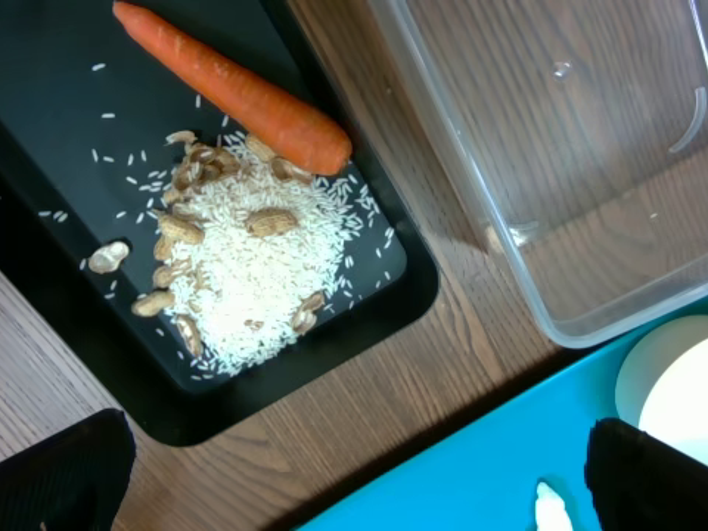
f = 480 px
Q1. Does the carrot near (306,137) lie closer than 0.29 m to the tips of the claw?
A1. Yes.

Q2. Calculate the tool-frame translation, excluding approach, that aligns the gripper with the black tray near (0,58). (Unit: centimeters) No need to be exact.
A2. 18 left, 6 up

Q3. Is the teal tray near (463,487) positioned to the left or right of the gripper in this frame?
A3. right

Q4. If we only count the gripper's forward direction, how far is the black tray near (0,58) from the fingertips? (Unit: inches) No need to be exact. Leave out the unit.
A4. 8

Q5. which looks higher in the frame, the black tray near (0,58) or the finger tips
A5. The black tray near (0,58).

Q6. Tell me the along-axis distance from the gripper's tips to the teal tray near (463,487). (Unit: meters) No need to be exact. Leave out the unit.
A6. 0.17

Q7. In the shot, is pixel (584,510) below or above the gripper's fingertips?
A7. Below.

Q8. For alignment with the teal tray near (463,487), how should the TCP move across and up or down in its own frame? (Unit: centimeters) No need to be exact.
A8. 7 right, 22 down

